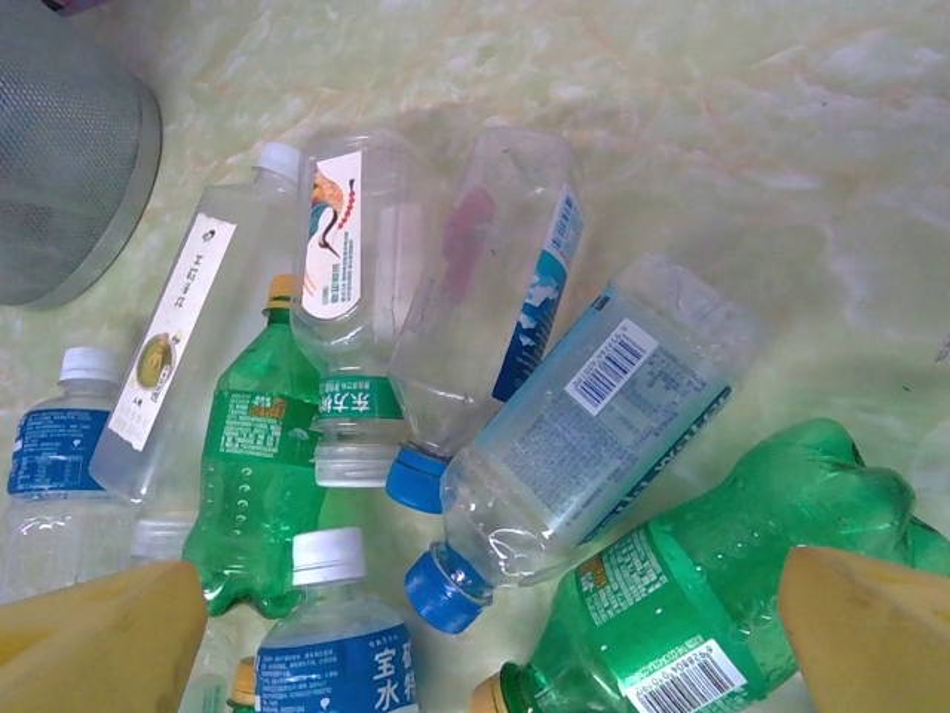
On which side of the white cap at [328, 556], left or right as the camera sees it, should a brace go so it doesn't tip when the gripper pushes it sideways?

Left.

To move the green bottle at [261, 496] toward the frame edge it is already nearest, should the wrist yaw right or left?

Right.

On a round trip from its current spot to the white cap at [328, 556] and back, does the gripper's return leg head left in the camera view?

No.

